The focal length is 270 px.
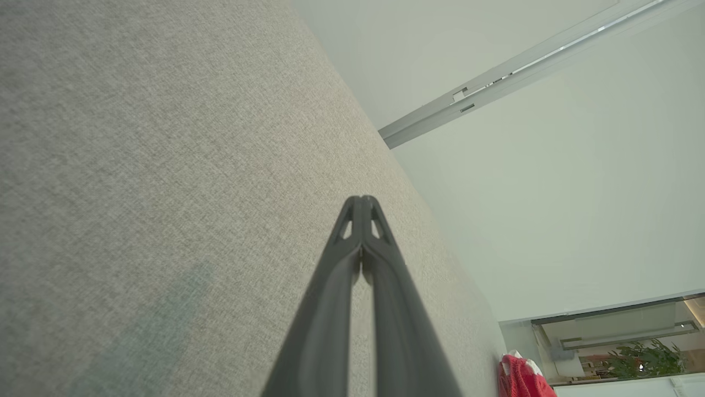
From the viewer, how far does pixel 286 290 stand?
0.17 metres

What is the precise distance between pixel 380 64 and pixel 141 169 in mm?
618

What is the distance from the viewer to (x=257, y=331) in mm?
150

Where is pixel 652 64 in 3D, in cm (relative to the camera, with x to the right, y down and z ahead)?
(62.4, -26.2, 53.2)

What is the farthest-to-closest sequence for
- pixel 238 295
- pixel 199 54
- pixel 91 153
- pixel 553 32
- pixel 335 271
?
pixel 553 32
pixel 199 54
pixel 238 295
pixel 91 153
pixel 335 271

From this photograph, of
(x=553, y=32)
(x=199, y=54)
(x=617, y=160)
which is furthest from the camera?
(x=617, y=160)

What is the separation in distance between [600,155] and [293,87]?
804mm

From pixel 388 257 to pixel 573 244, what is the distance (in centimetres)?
106.9

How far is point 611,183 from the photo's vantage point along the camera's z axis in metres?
0.71

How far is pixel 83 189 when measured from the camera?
0.11 metres

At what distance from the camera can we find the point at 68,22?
0.12m

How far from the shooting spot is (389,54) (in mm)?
632

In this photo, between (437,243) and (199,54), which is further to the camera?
(437,243)

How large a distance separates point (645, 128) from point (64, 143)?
96.6cm

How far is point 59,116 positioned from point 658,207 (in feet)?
3.80

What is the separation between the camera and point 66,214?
10.2 cm

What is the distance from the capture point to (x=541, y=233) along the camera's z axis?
86.0cm

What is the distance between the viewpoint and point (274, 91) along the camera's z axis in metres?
0.23

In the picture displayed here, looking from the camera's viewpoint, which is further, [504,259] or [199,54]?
[504,259]

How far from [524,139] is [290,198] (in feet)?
2.31

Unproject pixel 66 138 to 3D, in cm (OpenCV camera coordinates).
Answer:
(-12.5, -2.2, 10.9)

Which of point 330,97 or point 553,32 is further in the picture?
point 553,32

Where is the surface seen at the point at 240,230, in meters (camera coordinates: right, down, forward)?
(-0.069, 0.025, 0.160)
